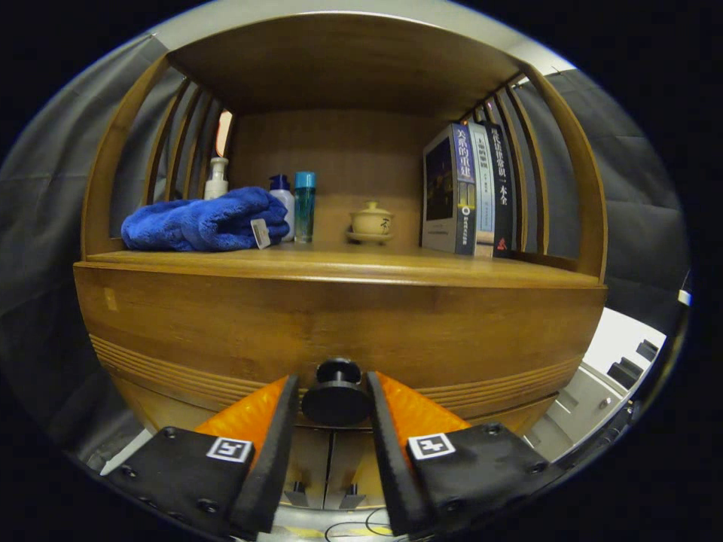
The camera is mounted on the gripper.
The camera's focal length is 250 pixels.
- the surface at x=215, y=137 camera depth: 383 millimetres
- the surface at x=392, y=117 to the drawer knob at x=337, y=395 dist: 654 millimetres
- the drawer knob at x=337, y=395 distance from lens: 113 millimetres
- range to the surface at x=153, y=354: 155 millimetres
- the surface at x=214, y=119 depth value: 353 millimetres
